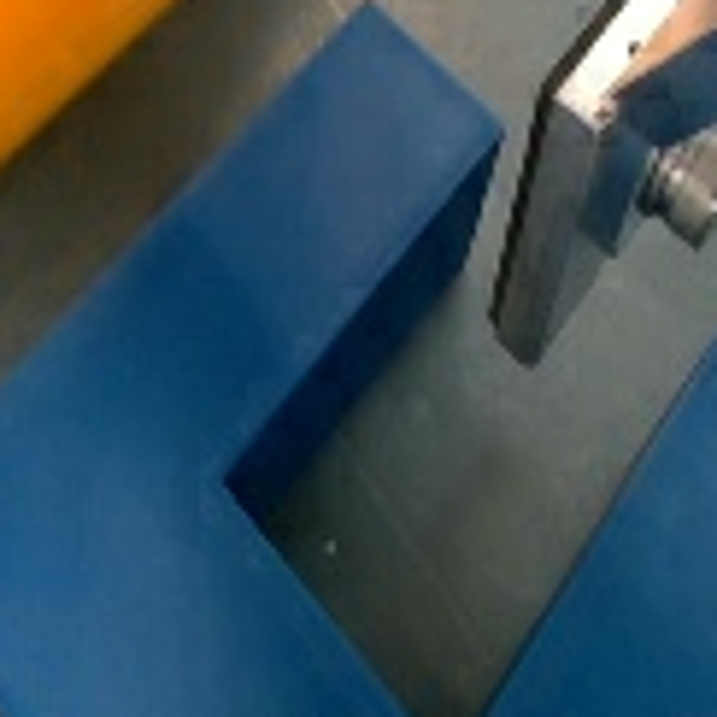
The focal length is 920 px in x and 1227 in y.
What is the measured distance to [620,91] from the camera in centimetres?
11.2

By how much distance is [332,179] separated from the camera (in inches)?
5.62

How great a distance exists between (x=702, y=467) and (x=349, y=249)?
5.4cm

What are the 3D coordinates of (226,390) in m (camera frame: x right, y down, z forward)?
(-0.019, 0.003, 0.128)

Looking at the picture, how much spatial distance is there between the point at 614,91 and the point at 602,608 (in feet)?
0.16

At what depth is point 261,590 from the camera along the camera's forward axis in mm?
118

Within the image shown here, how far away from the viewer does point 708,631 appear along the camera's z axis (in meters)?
0.12

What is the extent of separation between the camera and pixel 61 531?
4.65 inches

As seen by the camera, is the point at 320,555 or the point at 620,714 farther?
the point at 320,555

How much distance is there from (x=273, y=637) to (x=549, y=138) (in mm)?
59

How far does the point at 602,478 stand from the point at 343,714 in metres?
0.07

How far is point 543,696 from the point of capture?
11.8 cm

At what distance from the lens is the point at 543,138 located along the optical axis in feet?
0.39

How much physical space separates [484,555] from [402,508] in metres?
0.01

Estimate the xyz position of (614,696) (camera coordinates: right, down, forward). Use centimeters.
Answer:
(3.1, 3.1, 11.9)

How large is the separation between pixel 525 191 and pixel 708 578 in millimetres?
45

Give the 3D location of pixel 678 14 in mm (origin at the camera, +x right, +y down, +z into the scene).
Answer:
(37, -30, 107)

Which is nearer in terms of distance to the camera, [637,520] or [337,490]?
[637,520]

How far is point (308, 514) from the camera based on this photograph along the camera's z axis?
155 mm

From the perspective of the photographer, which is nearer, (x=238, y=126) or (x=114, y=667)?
(x=114, y=667)

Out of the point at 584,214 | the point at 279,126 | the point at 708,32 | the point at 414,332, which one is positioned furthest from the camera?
the point at 414,332

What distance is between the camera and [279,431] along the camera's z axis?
0.13 m

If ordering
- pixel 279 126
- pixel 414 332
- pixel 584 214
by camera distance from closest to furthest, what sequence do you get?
1. pixel 584 214
2. pixel 279 126
3. pixel 414 332
